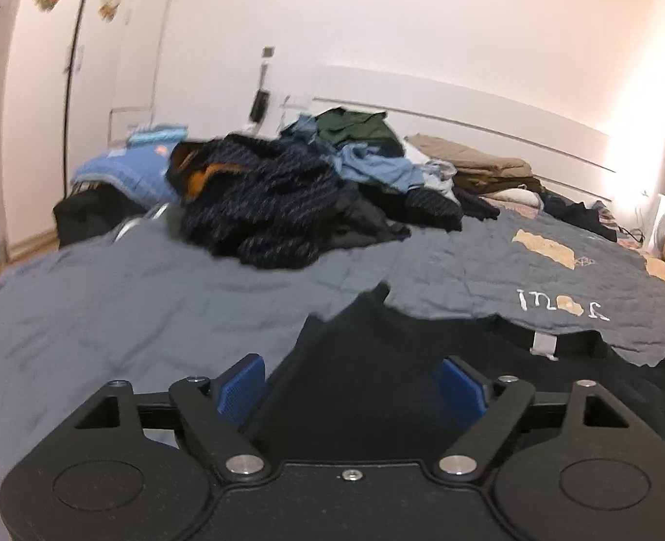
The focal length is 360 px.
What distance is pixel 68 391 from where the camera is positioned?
0.235 metres

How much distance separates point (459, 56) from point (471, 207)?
1083mm

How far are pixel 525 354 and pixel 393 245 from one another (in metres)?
0.354

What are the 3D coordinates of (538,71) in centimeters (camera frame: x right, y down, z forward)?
(108.1, -107.0, 149.2)

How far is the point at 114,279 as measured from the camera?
1.346ft

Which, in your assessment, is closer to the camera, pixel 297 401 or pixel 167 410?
pixel 167 410

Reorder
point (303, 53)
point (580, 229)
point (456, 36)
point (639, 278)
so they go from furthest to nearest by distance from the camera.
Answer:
1. point (303, 53)
2. point (456, 36)
3. point (580, 229)
4. point (639, 278)

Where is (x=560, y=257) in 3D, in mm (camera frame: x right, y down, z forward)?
(604, -34, 829)

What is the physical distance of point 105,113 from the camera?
1.650m

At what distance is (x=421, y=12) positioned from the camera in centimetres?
154.0

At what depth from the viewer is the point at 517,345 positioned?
371 mm

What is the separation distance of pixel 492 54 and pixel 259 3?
1.365m

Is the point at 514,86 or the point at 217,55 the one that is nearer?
the point at 514,86

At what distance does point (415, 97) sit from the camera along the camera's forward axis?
1676mm

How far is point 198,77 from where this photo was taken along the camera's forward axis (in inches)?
76.28

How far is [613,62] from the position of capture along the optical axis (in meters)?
1.342

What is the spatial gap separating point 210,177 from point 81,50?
5.469 feet

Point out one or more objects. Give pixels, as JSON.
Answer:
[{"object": "black shirt", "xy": [435, 360]}]
